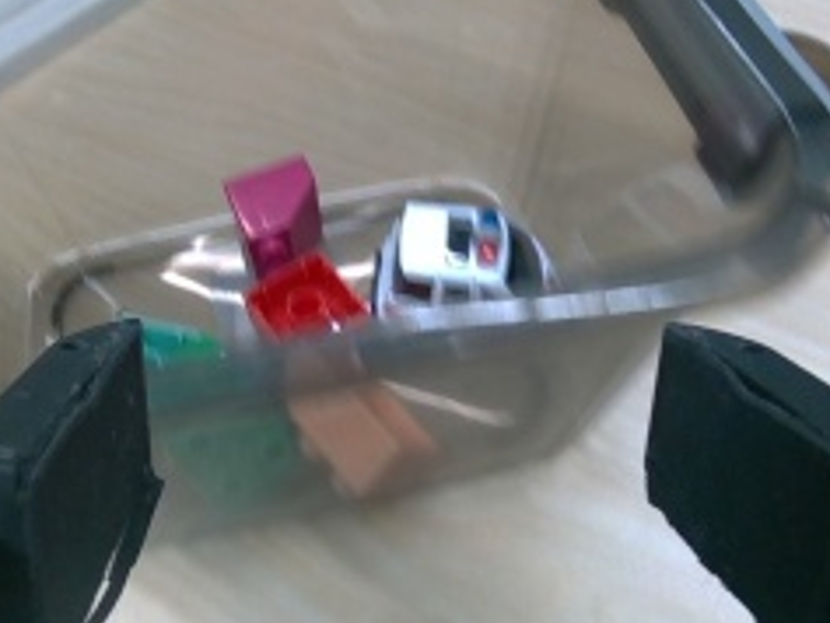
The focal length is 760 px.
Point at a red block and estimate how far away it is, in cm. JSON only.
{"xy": [302, 302], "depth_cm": 26.3}
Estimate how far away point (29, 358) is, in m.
0.285
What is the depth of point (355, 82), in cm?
27.4
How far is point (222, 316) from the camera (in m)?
0.288
